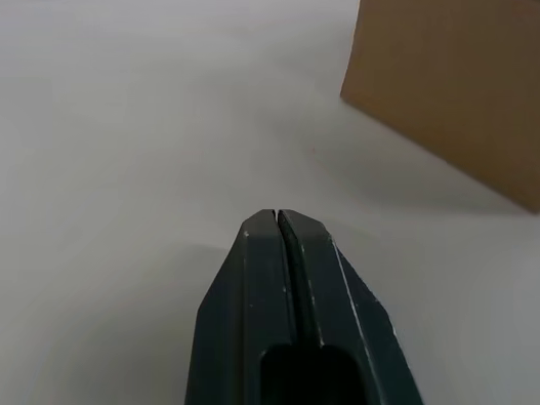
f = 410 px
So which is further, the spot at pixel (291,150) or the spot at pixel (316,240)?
The spot at pixel (291,150).
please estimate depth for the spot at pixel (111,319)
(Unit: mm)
Around 83 mm.
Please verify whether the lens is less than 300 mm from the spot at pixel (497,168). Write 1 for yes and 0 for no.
1
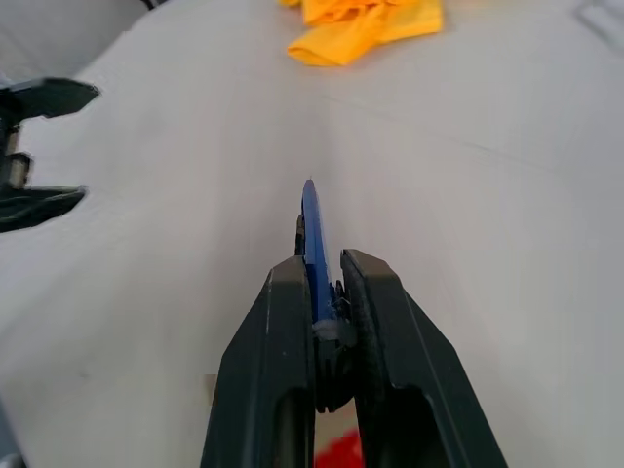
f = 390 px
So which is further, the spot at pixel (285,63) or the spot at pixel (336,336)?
The spot at pixel (285,63).
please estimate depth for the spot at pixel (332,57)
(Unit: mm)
Around 396 mm.
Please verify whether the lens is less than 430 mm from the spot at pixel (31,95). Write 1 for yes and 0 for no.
1
